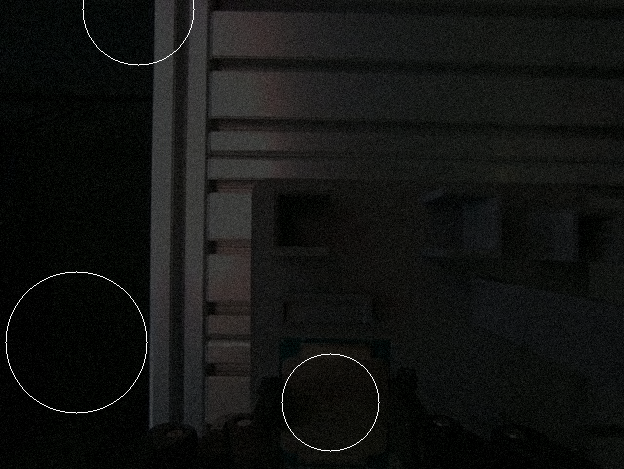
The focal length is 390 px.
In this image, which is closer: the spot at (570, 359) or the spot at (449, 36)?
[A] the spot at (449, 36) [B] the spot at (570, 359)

[B]

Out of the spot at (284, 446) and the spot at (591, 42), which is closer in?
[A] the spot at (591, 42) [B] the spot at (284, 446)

[B]

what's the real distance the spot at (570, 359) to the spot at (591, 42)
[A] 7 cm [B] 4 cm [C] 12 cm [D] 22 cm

[D]

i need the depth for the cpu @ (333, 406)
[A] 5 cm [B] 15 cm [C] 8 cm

[B]

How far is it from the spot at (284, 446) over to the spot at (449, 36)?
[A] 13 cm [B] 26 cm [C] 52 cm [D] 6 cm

[B]

